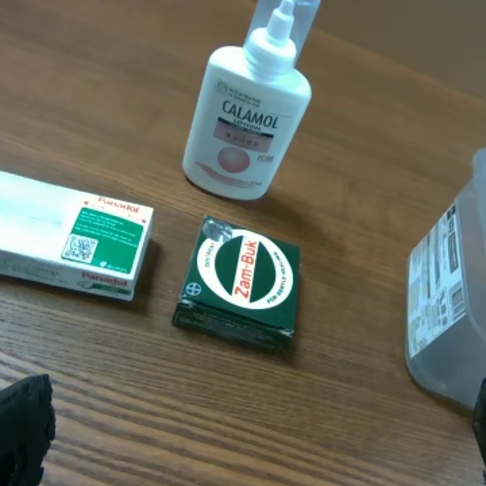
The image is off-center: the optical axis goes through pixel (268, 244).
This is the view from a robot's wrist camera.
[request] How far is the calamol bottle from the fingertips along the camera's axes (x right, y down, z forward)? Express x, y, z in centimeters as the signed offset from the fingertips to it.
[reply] (-1.2, -10.5, 16.3)
